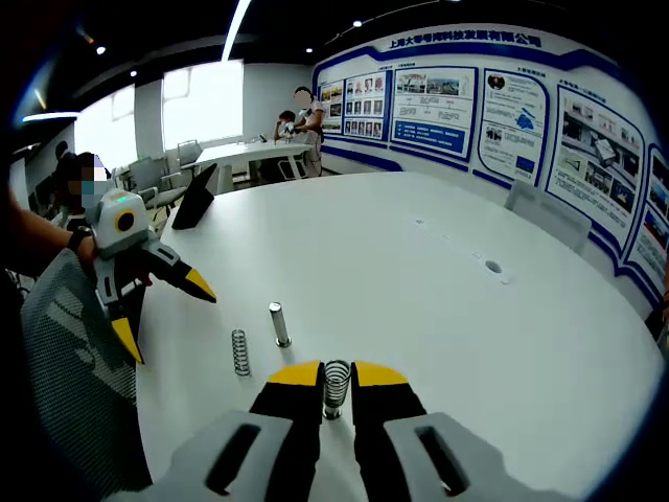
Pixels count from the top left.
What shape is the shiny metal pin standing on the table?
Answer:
A thin cylinder
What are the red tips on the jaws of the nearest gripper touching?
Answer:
The jaw tips are yellow, not red, and they are on either side of a coiled metal spring.
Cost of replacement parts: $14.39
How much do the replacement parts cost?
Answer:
The replacement parts cost $14.39.
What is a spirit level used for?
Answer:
A spirit level is used to check whether a surface is perfectly horizontal or vertical.
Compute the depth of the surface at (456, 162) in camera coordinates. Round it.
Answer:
The surface at (456, 162) sits about 193 cm away.
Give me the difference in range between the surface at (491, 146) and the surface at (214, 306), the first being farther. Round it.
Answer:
That's about 126 cm.
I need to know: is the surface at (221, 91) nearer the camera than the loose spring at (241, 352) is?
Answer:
no
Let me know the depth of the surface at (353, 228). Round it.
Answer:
It's 46 cm away.
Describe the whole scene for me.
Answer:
A gripper with yellow-tipped jaws works over a large white table with some small metal parts on it, and a similar gripper is held by someone on the left. Other people are at a table in the background, near bright windows. The wall to the right is covered in blue and white display panels.
